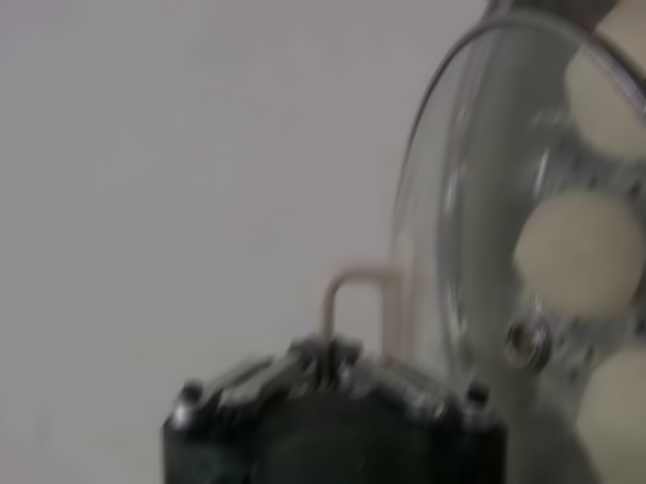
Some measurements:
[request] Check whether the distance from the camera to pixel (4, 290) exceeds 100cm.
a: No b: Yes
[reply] a: No
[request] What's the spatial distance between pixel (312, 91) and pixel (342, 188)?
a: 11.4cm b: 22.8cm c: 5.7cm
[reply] a: 11.4cm
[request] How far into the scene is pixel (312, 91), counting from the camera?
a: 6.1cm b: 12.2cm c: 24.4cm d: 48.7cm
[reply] d: 48.7cm
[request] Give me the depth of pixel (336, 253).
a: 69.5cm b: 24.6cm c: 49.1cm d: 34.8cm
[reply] c: 49.1cm
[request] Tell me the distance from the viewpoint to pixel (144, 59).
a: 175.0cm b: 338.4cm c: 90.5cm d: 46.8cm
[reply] d: 46.8cm
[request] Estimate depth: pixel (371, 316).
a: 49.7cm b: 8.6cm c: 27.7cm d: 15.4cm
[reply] a: 49.7cm
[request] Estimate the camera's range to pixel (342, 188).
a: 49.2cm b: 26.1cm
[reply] a: 49.2cm
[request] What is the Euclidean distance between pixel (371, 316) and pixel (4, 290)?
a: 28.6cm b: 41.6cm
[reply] b: 41.6cm
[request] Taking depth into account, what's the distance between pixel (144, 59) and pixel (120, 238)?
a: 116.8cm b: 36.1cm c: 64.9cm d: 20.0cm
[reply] d: 20.0cm
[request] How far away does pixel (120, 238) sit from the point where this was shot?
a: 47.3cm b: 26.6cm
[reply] a: 47.3cm
